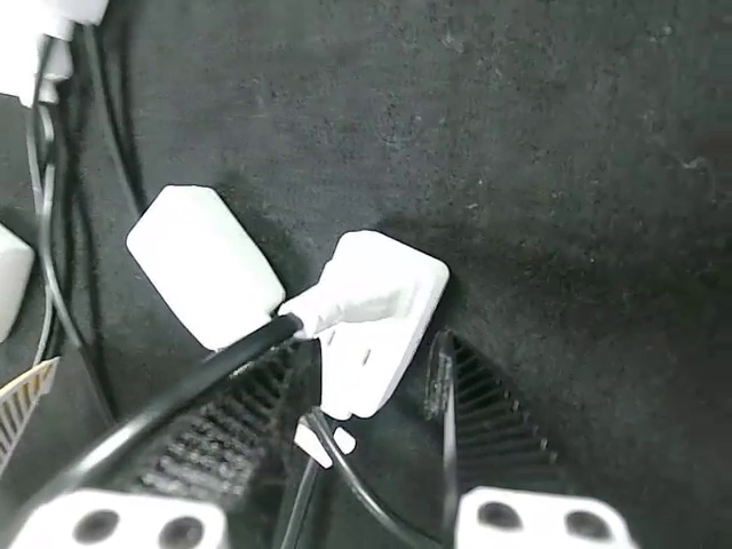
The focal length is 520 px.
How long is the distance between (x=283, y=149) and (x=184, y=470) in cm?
11.7

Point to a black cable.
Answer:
(170, 402)

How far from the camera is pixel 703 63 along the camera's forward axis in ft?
0.426

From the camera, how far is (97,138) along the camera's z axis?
0.681 feet

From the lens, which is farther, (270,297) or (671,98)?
(270,297)

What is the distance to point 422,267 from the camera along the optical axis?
154 millimetres

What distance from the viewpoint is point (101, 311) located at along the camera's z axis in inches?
8.69

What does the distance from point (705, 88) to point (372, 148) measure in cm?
9.0

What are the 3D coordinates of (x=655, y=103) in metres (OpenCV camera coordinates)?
(0.077, -0.043, 0.135)

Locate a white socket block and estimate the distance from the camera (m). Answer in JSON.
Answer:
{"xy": [382, 343], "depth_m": 0.159}

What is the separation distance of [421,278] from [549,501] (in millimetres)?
82

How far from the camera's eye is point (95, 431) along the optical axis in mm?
234

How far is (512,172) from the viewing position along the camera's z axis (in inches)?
5.94

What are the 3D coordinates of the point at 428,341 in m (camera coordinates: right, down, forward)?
(0.022, 0.024, 0.168)

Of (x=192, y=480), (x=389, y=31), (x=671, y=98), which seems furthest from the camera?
(x=389, y=31)

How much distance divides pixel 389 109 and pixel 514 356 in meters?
0.085

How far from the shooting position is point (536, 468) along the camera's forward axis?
88 millimetres

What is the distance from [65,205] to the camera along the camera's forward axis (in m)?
0.219

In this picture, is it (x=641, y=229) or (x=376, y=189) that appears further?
(x=376, y=189)
